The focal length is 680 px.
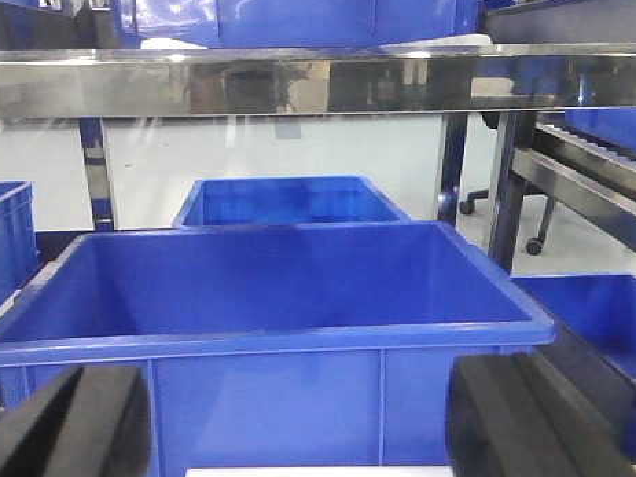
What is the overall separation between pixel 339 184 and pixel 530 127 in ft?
1.175

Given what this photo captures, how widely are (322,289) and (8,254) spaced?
55.0cm

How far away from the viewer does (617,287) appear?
1565mm

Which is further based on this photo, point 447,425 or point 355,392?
point 355,392

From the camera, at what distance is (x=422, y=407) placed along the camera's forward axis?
0.589 meters

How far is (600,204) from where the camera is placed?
2.910 feet

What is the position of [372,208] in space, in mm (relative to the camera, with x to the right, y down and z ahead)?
(92, -51, 1138)

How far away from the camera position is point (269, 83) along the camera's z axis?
44.5cm

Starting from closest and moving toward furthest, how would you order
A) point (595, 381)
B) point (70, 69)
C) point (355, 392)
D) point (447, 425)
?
point (447, 425), point (70, 69), point (355, 392), point (595, 381)

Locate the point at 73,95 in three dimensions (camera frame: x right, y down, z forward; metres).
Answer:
(-0.160, -0.094, 0.440)

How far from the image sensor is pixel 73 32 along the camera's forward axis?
99.8 centimetres

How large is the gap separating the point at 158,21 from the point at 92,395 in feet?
2.562

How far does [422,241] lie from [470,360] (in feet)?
2.544

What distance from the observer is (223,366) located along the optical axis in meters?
0.556

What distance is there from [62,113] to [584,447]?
42.2cm

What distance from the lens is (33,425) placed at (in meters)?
0.092

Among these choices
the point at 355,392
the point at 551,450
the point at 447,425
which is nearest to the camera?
the point at 551,450

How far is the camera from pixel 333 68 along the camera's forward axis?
444mm

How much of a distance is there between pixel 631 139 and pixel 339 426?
0.710 metres

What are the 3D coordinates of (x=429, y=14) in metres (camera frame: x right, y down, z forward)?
(0.136, -0.274, 0.832)

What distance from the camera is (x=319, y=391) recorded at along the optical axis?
1.881 ft

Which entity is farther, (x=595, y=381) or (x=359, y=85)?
(x=595, y=381)

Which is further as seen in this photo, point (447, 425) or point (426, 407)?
point (426, 407)
